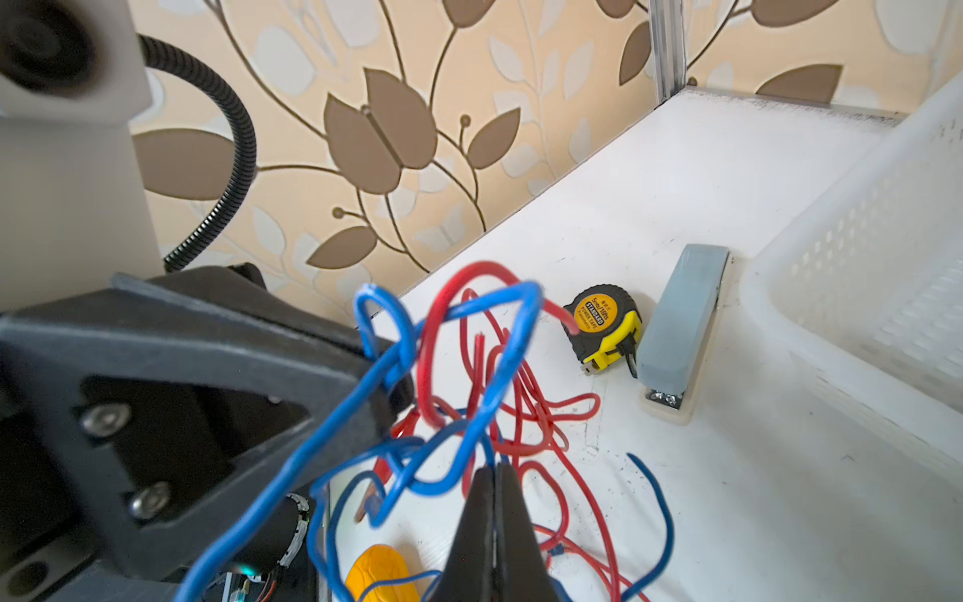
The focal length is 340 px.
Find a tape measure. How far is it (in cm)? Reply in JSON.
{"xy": [603, 308], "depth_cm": 31.8}
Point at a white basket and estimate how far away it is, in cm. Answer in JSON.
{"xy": [854, 285], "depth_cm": 23.7}
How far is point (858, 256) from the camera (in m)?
0.229
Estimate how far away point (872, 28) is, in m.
0.353
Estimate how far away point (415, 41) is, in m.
0.439
